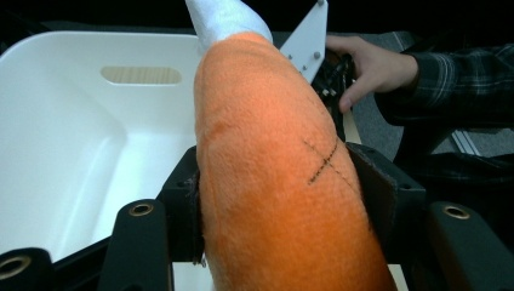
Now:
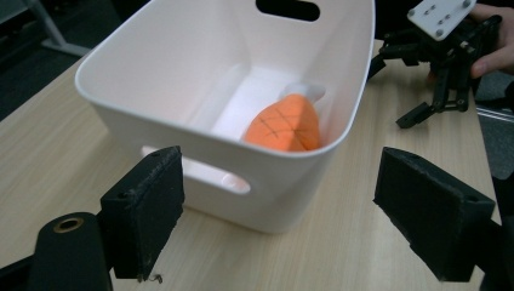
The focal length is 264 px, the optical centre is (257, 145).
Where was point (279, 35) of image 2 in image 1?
[145, 101]
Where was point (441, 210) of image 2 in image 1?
on the gripper
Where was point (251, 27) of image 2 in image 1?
[109, 97]
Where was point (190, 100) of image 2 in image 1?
[54, 208]
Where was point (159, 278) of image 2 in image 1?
out of view
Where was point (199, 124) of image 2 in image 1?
[75, 234]
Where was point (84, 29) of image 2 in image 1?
out of view
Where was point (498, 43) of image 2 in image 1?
[356, 73]
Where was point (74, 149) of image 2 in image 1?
out of view
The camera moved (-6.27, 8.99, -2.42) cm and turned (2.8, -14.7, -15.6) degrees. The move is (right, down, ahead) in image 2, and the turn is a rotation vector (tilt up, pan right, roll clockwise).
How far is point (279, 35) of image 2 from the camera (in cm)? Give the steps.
Match in image 1: (145, 101)
Lens distortion: small
Without the rotation = (145, 101) rotated by (-2.8, 14.7, 15.6) degrees = (231, 99)
Parallax in y = 99 - 35 = 64 px
Pixels from centre = 99 - 145 = -46 px
Depth = (focal length × move down - pixels from centre × move ahead) / parallax = (264 × 8.99 - (-46) × (-2.42)) / 64 = (2373.36 - 111.32) / 64 = 2262.04 / 64 = 35.3 cm
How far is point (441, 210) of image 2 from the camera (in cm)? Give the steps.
Match in image 1: it moves with the camera, so can't triangulate
Depth ≈ 7.1 cm
